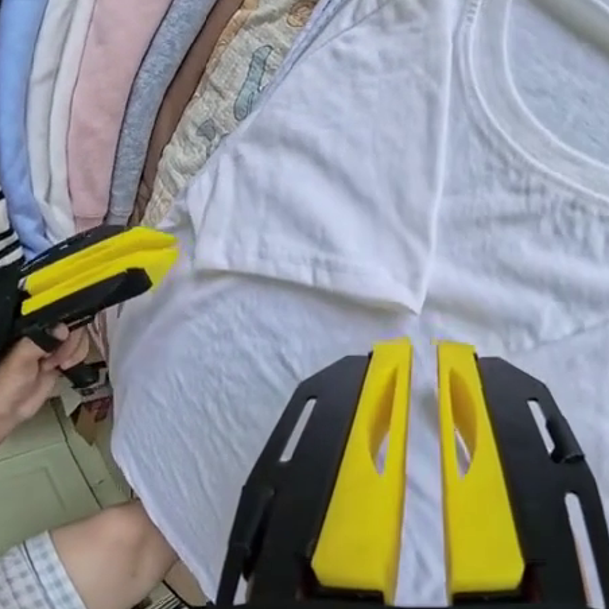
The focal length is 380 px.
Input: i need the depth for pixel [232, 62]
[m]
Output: About 0.349m
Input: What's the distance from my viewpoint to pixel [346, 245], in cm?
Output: About 23.8cm
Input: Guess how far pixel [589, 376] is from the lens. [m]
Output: About 0.146m
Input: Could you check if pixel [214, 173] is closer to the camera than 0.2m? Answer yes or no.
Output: No
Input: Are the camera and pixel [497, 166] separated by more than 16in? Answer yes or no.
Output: No
